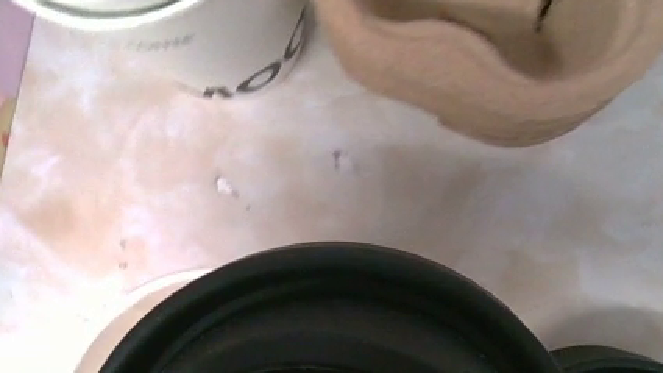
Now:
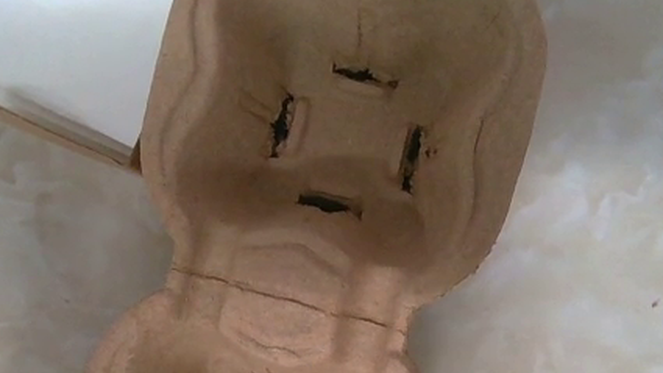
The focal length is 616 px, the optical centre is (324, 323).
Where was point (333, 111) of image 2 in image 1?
out of view
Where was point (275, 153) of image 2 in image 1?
out of view
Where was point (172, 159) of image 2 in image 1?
out of view
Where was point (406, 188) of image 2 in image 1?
out of view
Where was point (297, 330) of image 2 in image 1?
out of view
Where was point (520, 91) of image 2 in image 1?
out of view
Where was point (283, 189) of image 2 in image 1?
out of view
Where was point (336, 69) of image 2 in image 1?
out of view
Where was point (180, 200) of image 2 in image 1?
out of view
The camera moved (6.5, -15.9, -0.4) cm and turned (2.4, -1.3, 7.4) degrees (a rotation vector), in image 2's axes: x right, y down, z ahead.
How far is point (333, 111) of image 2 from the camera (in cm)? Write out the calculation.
Same point in image 1: out of view, so can't triangulate
Depth by eye ≈ 20.5 cm
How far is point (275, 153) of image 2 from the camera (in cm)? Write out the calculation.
Same point in image 1: out of view, so can't triangulate
Depth by eye ≈ 21.0 cm
